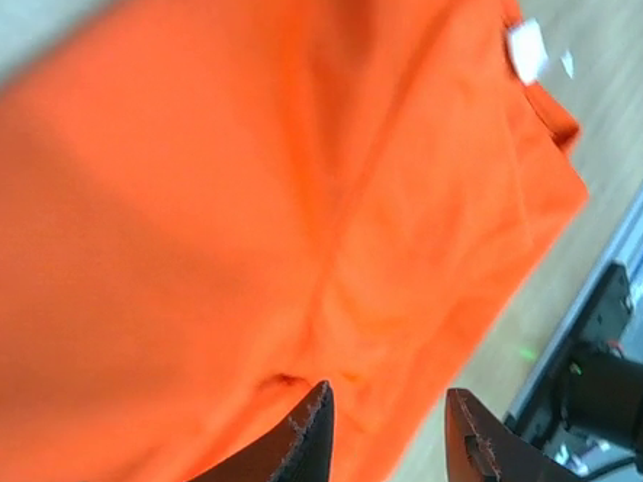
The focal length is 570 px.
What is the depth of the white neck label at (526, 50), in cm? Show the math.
Real size ≈ 3.1 cm
Endpoints: (519, 23), (535, 82)
Size in the image = √((535 - 519)² + (82 - 23)²) = 61 px
Distance from the camera = focal length · real size / size in the image = 570 · 3.1 / 61 = 29.0 cm
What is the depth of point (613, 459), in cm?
44.7
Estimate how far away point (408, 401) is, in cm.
27.9
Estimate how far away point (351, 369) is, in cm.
22.7
